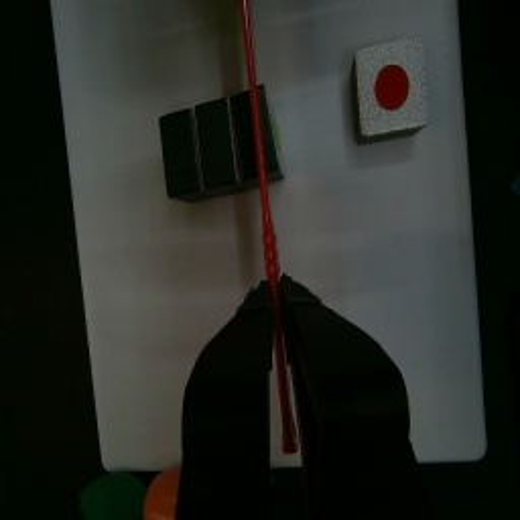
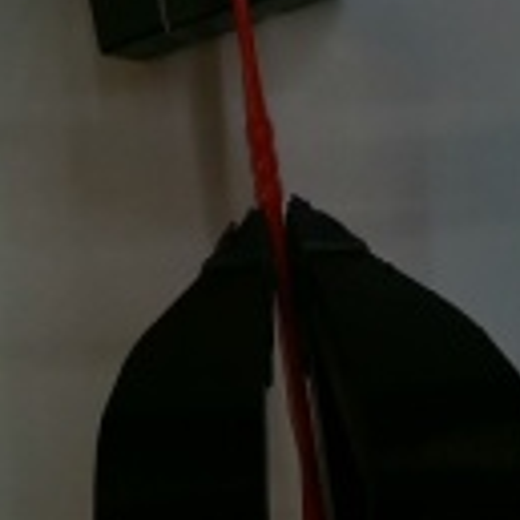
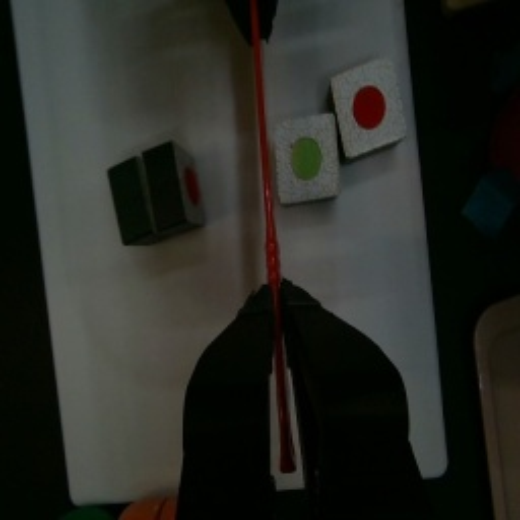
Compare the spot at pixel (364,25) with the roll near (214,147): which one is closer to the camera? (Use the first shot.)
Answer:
roll near (214,147)
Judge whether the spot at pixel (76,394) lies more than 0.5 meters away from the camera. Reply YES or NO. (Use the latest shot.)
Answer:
NO
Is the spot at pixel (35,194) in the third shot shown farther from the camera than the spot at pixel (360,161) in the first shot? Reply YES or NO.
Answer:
YES
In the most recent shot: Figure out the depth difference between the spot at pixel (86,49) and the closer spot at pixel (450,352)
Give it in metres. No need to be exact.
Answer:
0.04
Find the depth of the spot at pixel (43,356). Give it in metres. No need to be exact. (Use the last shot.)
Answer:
0.25
